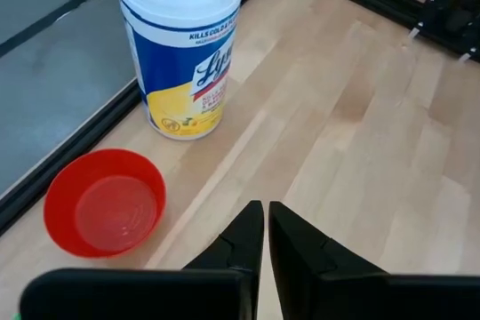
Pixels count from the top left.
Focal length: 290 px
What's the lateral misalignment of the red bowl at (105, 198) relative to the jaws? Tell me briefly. Measured left/right from the fingertips, the red bowl at (105, 198) sits 17 cm to the left.
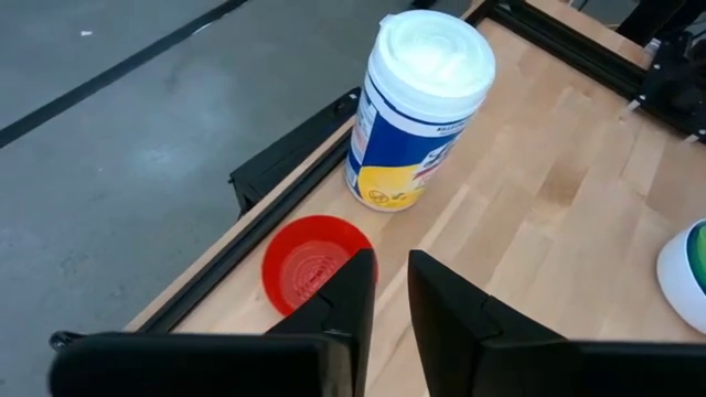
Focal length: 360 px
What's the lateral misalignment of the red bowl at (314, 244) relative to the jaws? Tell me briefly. Measured left/right from the fingertips, the red bowl at (314, 244) sits 6 cm to the left.
